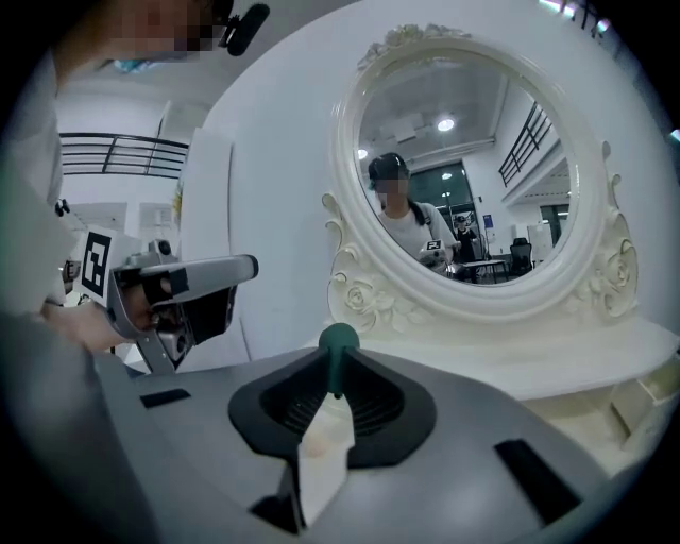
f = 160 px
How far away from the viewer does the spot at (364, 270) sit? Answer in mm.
310 mm
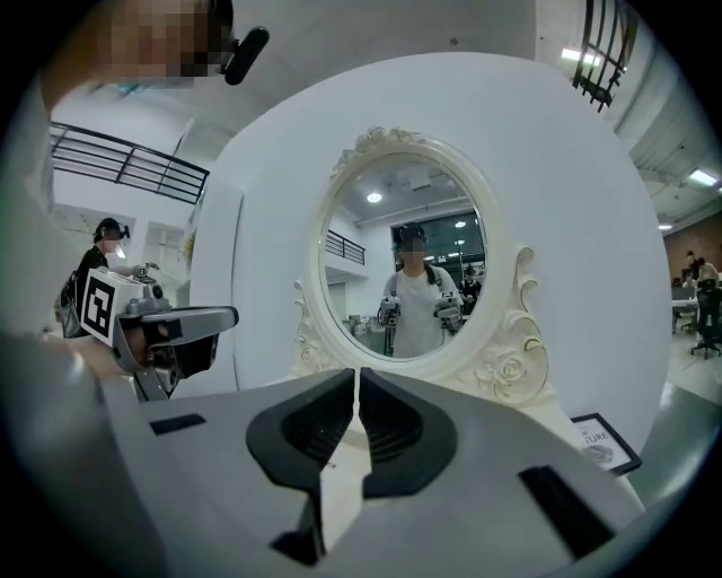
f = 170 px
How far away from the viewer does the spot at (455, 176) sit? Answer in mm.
336 mm
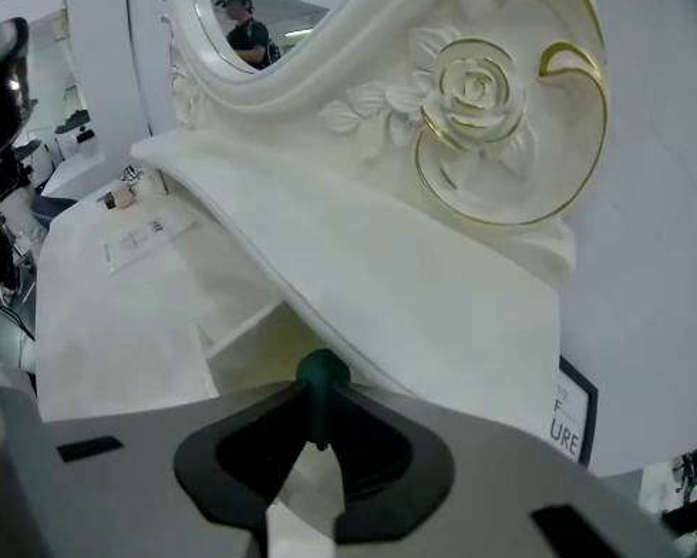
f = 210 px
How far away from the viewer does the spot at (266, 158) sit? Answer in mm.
221 mm
